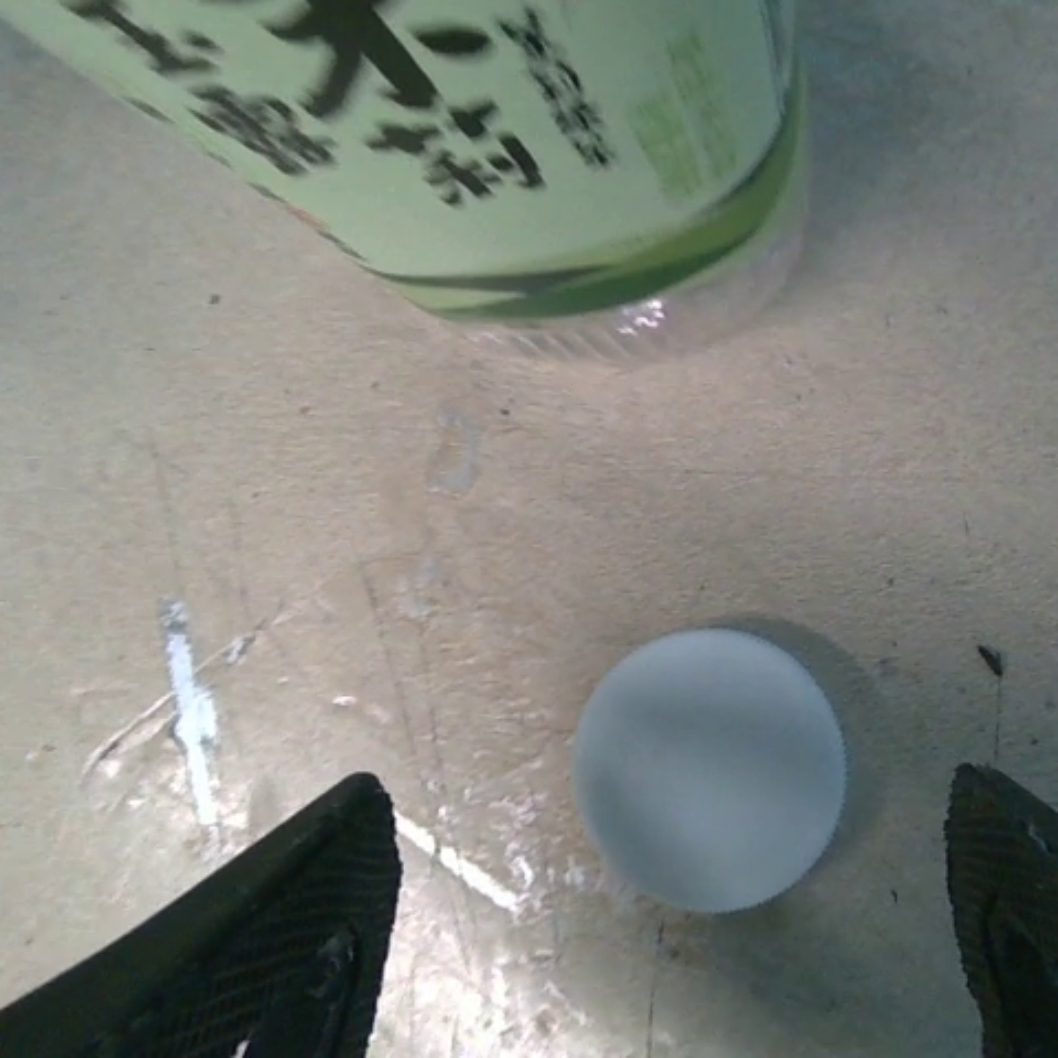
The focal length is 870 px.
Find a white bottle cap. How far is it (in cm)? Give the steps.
Location: (708, 768)
Endpoints: (710, 629), (710, 913)
Apparent size = 913 − 629 = 284 px
Real size ≈ 4.0 cm
Distance = focal length × real size / apparent size = 870 × 4.0 / 284 = 12.3 cm
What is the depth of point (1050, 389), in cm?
13.6
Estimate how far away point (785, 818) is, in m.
0.122
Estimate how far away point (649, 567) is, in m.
0.139
